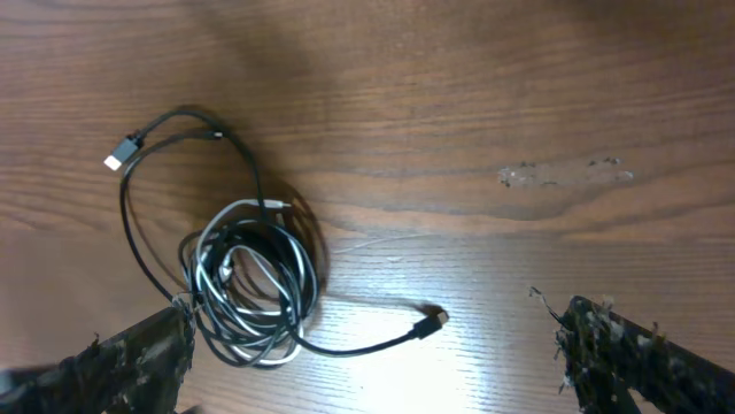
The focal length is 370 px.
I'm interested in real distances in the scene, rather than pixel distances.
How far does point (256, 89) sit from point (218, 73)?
40 millimetres

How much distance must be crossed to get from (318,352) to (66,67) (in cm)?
36.7

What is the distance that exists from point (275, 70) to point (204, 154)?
0.321 feet

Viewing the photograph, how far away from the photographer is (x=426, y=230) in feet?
0.919

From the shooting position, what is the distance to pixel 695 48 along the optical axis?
0.221 metres

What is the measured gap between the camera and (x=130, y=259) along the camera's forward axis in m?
0.368

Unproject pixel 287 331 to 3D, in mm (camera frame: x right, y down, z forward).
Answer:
(-63, 104, 306)

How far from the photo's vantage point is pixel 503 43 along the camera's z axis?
9.84 inches

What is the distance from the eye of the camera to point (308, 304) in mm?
302

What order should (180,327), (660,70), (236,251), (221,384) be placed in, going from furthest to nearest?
(221,384)
(236,251)
(660,70)
(180,327)

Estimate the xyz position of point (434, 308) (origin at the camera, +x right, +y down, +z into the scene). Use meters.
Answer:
(0.054, 0.079, 0.285)

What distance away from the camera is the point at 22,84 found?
0.382 m

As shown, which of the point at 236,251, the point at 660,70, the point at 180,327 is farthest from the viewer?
the point at 236,251

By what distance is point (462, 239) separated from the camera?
27.3cm

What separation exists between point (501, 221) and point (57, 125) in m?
0.433

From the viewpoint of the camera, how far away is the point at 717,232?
22.8cm

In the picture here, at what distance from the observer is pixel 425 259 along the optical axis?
283 millimetres

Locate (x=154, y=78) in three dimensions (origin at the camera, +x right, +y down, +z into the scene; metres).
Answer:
(-0.189, -0.114, 0.335)

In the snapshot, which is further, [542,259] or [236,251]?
[236,251]

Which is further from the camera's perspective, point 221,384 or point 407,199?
point 221,384

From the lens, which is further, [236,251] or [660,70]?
[236,251]

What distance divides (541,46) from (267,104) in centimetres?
20.7

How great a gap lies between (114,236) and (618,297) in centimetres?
44.0
